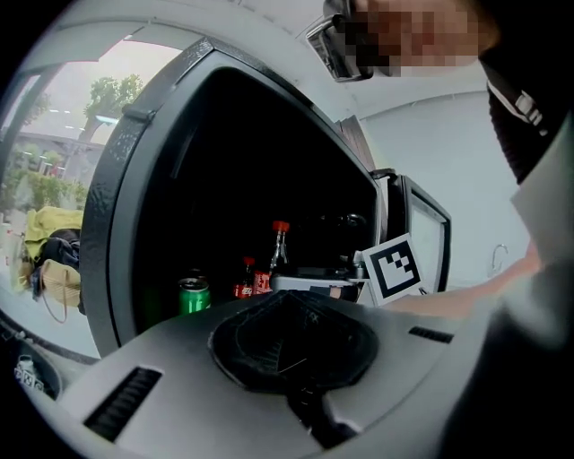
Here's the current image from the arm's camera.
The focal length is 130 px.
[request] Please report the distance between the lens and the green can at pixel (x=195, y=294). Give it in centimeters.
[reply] around 16.9 cm
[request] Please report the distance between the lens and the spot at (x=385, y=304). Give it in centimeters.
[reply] around 10.0 cm
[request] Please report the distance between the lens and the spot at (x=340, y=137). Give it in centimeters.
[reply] around 15.6 cm
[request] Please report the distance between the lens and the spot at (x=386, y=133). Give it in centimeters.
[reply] around 124.4 cm
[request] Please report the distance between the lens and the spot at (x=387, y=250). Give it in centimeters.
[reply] around 11.5 cm
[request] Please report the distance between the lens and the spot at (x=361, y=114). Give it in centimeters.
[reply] around 140.7 cm
